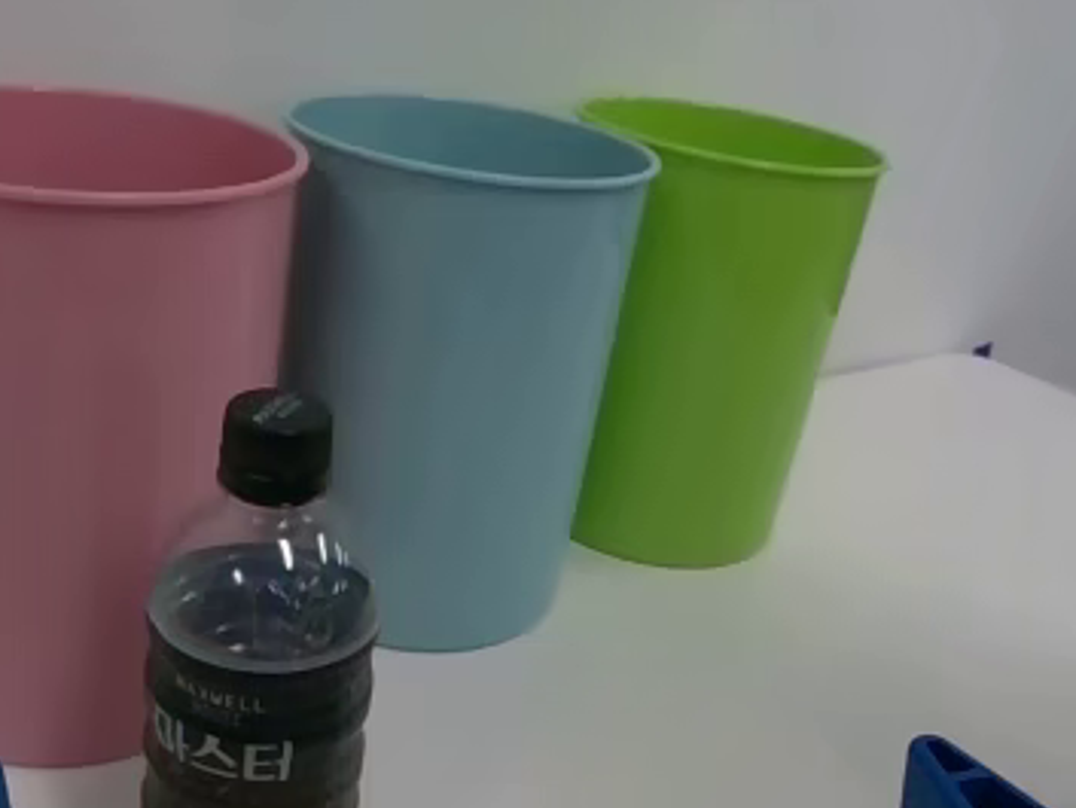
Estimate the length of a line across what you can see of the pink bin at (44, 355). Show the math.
Physical size ≈ 26.6 cm
Opposite edges: (62, 92), (62, 763)
Size in the image = 763 − 92 = 671 px
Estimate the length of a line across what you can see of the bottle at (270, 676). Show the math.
Physical size ≈ 6.4 cm
Opposite edges: (147, 671), (369, 681)
Size in the image = √((369 − 147)² + (681 − 671)²) = 222 px
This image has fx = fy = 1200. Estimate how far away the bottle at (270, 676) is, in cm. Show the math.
Distance from the camera = focal length × physical size / size in the image = 1200 × 6.4 / 222 = 34.6 cm
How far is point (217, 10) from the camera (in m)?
0.519
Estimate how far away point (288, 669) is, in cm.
32.8
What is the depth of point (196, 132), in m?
0.488
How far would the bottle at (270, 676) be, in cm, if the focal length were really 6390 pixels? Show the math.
Distance from the camera = focal length × physical size / size in the image = 6390 × 6.4 / 222 = 184.2 cm
